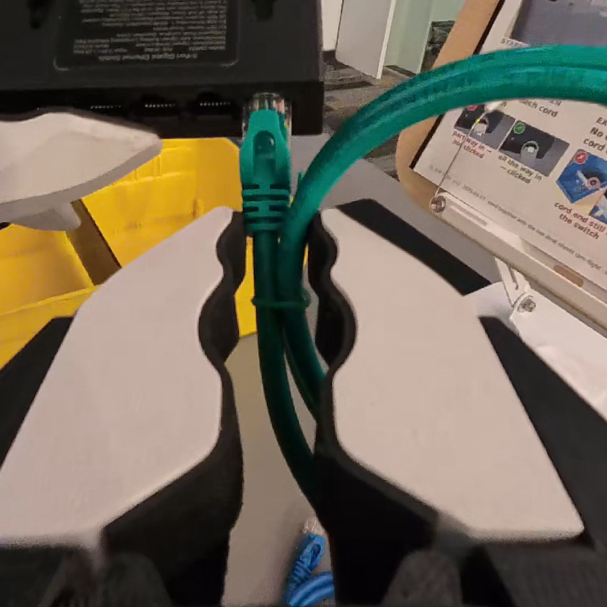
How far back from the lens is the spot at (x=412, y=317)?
roughly 96 mm
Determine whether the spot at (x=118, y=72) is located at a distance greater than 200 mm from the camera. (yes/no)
no
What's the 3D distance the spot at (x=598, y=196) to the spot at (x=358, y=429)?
roughly 335 mm
